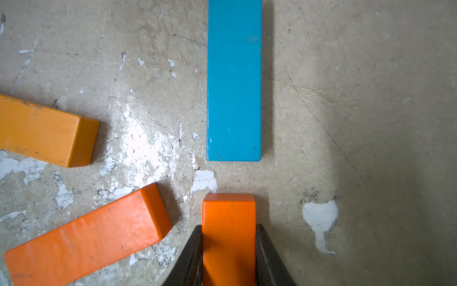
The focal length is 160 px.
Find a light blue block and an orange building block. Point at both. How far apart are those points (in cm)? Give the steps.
Light blue block: at (234, 120), depth ≈ 8.4 cm
Orange building block: at (51, 135), depth ≈ 9.0 cm
Gap across the image ≈ 10.3 cm
Depth gap = 9.0 - 8.4 = 0.6 cm
Distance = √(gap across the image² + depth gap²) = √(10.3² + 0.6²) = 10.3 cm
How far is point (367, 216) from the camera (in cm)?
9.5
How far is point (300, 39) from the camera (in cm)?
9.9
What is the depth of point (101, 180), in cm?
10.3
